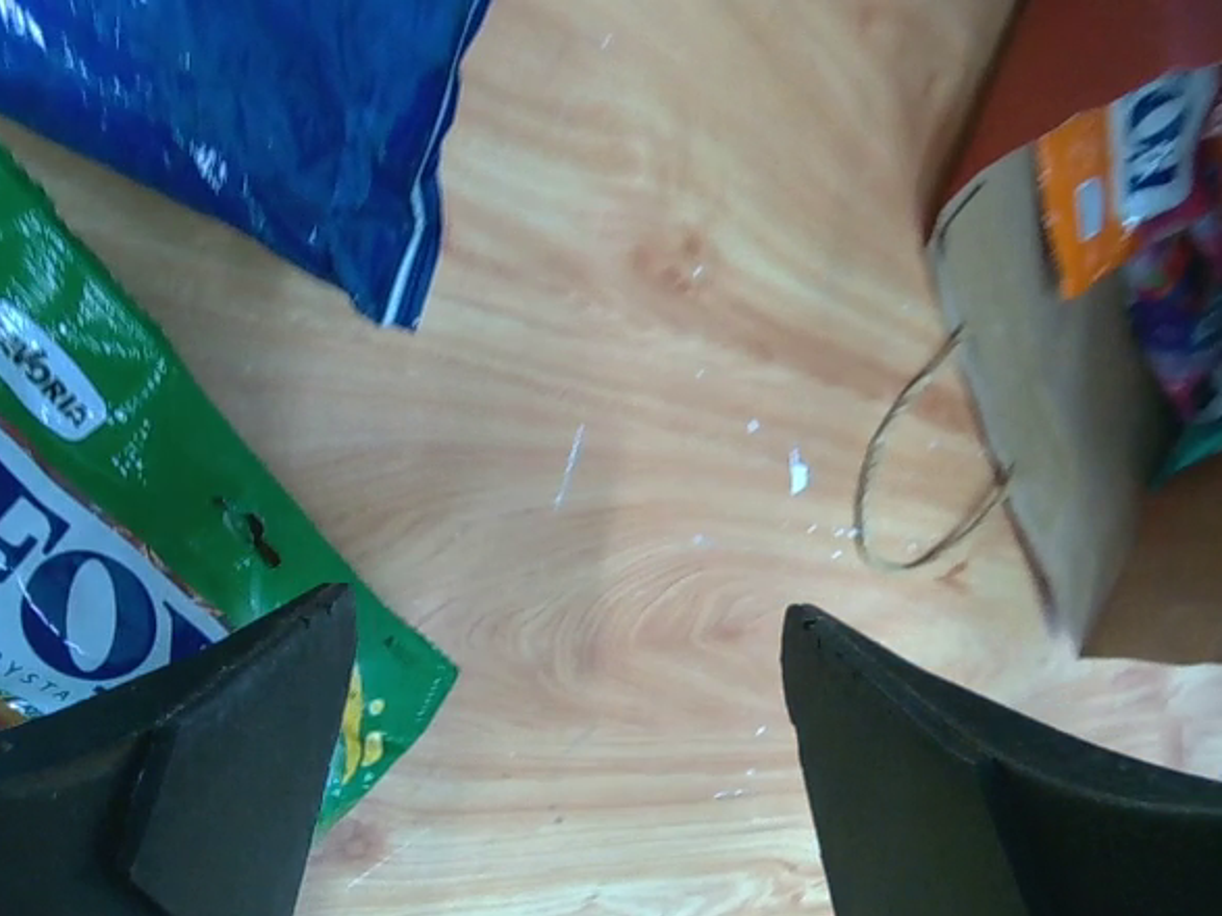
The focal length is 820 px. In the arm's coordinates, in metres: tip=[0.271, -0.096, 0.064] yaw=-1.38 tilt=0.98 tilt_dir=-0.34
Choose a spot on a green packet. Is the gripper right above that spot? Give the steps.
Green packet: pixel (36, 523)
Where the gripper would land: (433, 570)
Offset right in the image ≈ -0.080 m
Offset up in the image ≈ 0.017 m
Image right, in the arm's axes = (cos(yaw), sin(yaw)) = (cos(-1.38), sin(-1.38)) = (0.190, -0.982)
Image up, in the arm's axes = (-sin(yaw), cos(yaw)) = (0.982, 0.190)
Move = offset right · image right + offset up · image up = -0.080 · (0.190, -0.982) + 0.017 · (0.982, 0.190) = (0.001, 0.082) m
Target = tip + move = (0.271, -0.096) + (0.001, 0.082) = (0.272, -0.014) m
Distance to move = √(0.001² + 0.082²) = 0.082 m
Lined up (within 0.02 m)? 0.082 ≥ 0.02, so no
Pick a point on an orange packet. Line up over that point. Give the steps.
Orange packet: pixel (1118, 169)
Where the gripper would land: (433, 570)
Offset right in the image ≈ 0.288 m
Offset up in the image ≈ 0.148 m
Image right, in the arm's axes = (cos(yaw), sin(yaw)) = (cos(-1.38), sin(-1.38)) = (0.190, -0.982)
Image up, in the arm's axes = (-sin(yaw), cos(yaw)) = (0.982, 0.190)
Move = offset right · image right + offset up · image up = 0.288 · (0.190, -0.982) + 0.148 · (0.982, 0.190) = (0.200, -0.255) m
Target = tip + move = (0.271, -0.096) + (0.200, -0.255) = (0.471, -0.351) m
Distance to move = √(0.200² + (-0.255)²) = 0.324 m
Lined up already (within 0.02 m)? 0.324 ≥ 0.02, so no
